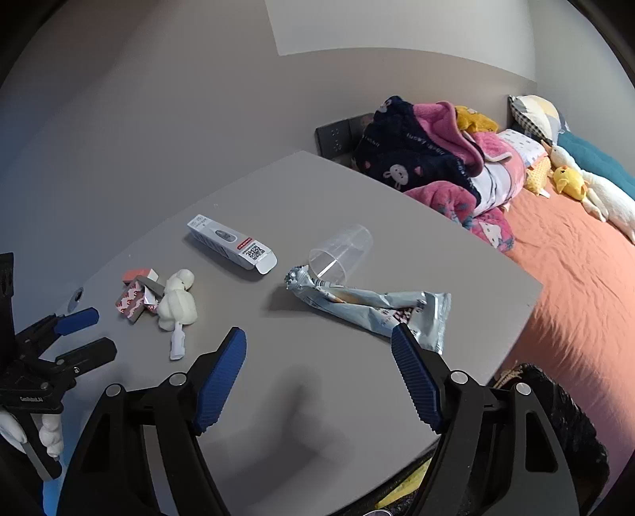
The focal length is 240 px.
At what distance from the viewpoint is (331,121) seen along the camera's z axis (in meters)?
0.472

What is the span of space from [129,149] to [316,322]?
409 millimetres

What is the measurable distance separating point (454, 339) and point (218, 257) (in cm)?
27.4

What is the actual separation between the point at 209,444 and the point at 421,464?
0.162 meters

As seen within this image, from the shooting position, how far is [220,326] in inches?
8.67

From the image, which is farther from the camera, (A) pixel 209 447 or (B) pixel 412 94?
(B) pixel 412 94

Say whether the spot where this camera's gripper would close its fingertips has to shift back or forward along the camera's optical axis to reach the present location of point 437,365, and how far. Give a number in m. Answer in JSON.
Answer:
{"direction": "back", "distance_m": 0.055}

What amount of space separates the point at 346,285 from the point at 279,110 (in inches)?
14.94

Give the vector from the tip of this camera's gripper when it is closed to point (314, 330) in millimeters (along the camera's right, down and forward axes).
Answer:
(-5, 17, 73)

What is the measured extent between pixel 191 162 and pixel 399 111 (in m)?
0.410

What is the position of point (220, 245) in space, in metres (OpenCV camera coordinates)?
(-0.114, -0.025, 0.266)

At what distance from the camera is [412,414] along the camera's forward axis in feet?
0.460

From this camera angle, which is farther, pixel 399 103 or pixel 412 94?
pixel 412 94

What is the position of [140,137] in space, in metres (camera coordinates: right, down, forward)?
(-0.298, -0.218, 0.284)

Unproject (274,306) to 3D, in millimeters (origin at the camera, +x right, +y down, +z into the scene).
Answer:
(-41, 37, 226)

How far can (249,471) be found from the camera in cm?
12.7

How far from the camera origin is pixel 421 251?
23.7cm

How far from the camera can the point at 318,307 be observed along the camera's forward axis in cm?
20.8

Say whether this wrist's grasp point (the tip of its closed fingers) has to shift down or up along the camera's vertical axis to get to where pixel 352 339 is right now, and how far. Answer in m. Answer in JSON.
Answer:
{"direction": "down", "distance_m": 0.022}

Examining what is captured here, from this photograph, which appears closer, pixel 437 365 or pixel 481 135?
pixel 437 365

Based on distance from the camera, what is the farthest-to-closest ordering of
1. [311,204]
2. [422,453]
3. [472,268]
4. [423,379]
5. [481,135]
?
[481,135] → [311,204] → [472,268] → [422,453] → [423,379]

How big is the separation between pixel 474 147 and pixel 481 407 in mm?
455

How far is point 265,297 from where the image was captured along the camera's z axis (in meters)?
0.235

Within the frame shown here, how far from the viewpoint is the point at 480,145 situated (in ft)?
1.565

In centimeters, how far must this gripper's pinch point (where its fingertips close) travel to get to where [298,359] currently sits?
7.1

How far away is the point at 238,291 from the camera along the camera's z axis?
246 millimetres

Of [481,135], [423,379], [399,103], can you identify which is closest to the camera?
[423,379]
